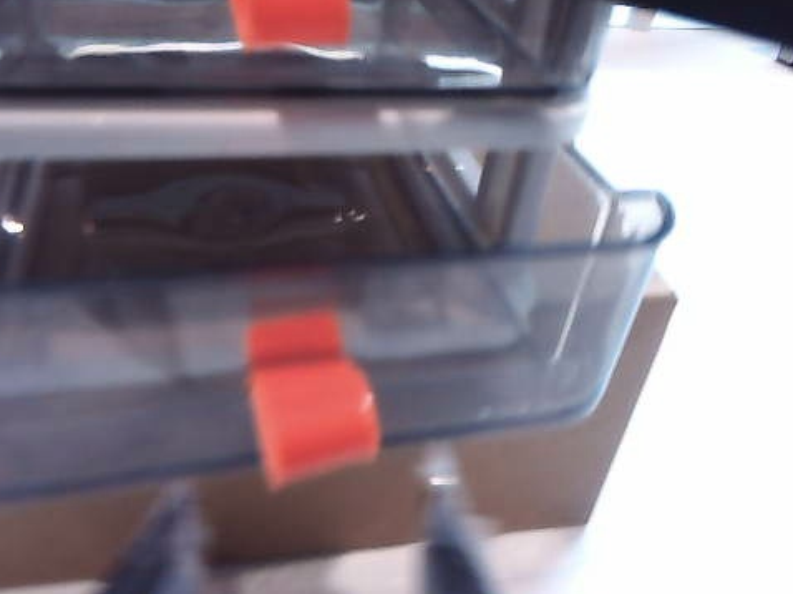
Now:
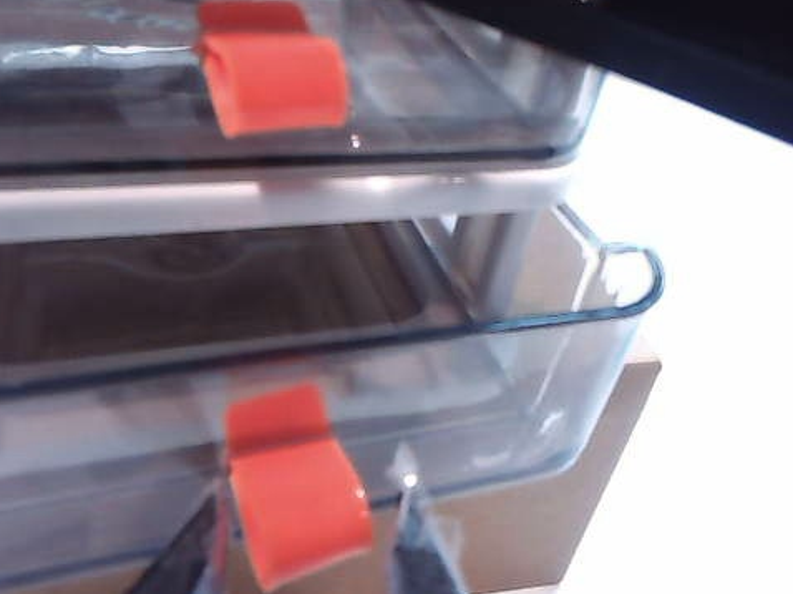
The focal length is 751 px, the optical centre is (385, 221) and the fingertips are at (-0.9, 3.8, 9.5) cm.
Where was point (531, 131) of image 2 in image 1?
[539, 73]
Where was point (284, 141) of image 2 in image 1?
[304, 75]
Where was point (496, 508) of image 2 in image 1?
[522, 452]
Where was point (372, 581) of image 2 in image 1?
[404, 519]
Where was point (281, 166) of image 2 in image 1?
[301, 97]
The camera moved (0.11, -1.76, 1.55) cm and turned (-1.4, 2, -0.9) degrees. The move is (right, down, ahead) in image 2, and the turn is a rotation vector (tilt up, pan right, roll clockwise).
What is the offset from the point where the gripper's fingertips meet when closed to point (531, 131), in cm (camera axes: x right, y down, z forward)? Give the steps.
Match in image 1: (539, 73)
Lens distortion: small
With the camera's turn undone = (539, 73) rotated by (1.4, -2, 0.9) degrees = (515, 57)
Shift in y = 57 − 131 = -74 px
Pixels from centre = 57 − 221 = -164 px
Depth = (focal length × move down − pixels from centre × move ahead) ÷ shift = (751 × (-1.76) − (-164) × 1.55) ÷ (-74) = (-1321.76 − (-254.2)) ÷ (-74) = -1067.56 ÷ (-74) = 14.4 cm
Right of the camera = (x − centre x) × depth ÷ focal length = (531 − 385) × 14.4 ÷ 751 = 2.8 cm
Down from the camera = (y − centre y) × depth ÷ focal length = (131 − 221) × 14.4 ÷ 751 = -1.7 cm
From the fingertips = (right, down, depth) − fingertips = (2.8, -1.7, 14.4) − (-0.9, 3.8, 9.5) = (3.7, -5.5, 4.9) cm
Between the fingers? no
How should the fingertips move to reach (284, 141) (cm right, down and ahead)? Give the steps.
Match in image 1: (304, 75)
Lens distortion: small
With the camera's turn undone = (304, 75) rotated by (1.4, -2, 0.9) degrees = (279, 54)
Shift in y = 54 − 141 = -87 px
Pixels from centre = 54 − 221 = -167 px
Depth = (focal length × move down − pixels from centre × move ahead) ÷ shift = (751 × (-1.76) − (-167) × 1.55) ÷ (-87) = (-1321.76 − (-258.85)) ÷ (-87) = -1062.91 ÷ (-87) = 12.2 cm
Right of the camera = (x − centre x) × depth ÷ focal length = (284 − 385) × 12.2 ÷ 751 = -1.6 cm
Down from the camera = (y − centre y) × depth ÷ focal length = (141 − 221) × 12.2 ÷ 751 = -1.3 cm
From the fingertips = (right, down, depth) − fingertips = (-1.6, -1.3, 12.2) − (-0.9, 3.8, 9.5) = (-0.7, -5.1, 2.7) cm
Between the fingers? no
